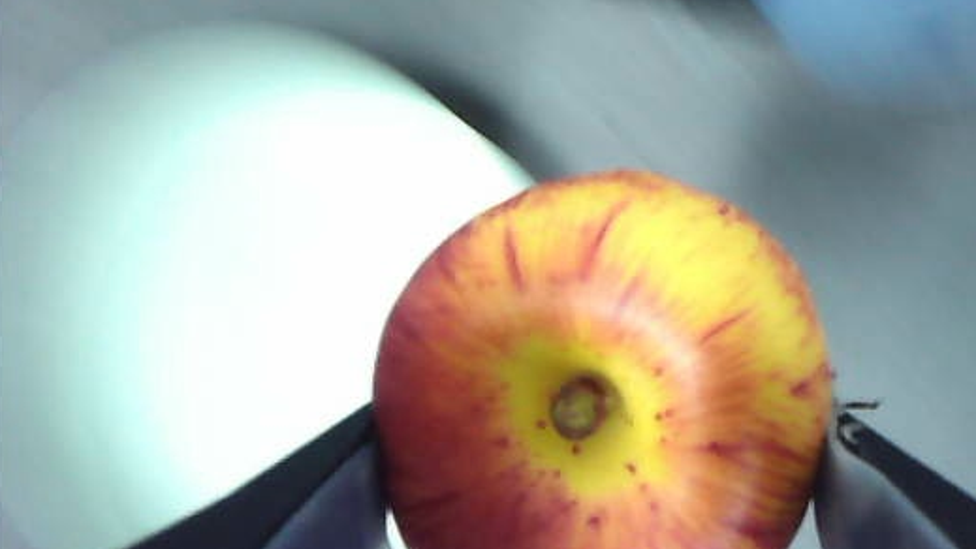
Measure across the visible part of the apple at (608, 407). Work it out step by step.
True size: about 6.5 cm
Endpoints: (380, 442), (832, 374)
Size in the image = sqrt((832 - 380)^2 + (442 - 374)^2) = 457 px
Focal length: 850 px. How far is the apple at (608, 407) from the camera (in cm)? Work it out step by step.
Depth = focal length * true size / size in the image = 850 * 6.5 / 457 = 12.1 cm
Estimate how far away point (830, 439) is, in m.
0.12
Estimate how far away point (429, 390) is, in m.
0.12
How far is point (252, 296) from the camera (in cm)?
31.0
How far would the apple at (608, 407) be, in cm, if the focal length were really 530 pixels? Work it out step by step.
Depth = focal length * true size / size in the image = 530 * 6.5 / 457 = 7.5 cm
